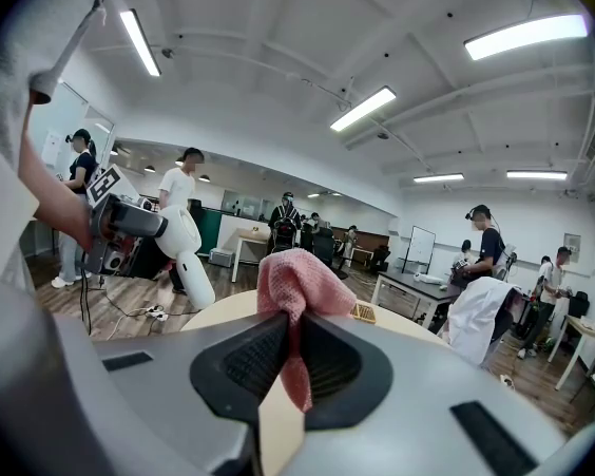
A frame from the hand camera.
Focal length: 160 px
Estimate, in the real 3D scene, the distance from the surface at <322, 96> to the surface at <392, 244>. roughly 4.98 m
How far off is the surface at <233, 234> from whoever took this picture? roughly 3.13 m
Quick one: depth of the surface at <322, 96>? roughly 2.51 m
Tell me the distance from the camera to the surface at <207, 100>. roughly 2.48 m
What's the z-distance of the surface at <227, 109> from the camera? roughly 2.69 m
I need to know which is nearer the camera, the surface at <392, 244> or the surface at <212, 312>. the surface at <212, 312>
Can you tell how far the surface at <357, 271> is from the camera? roughly 4.97 m
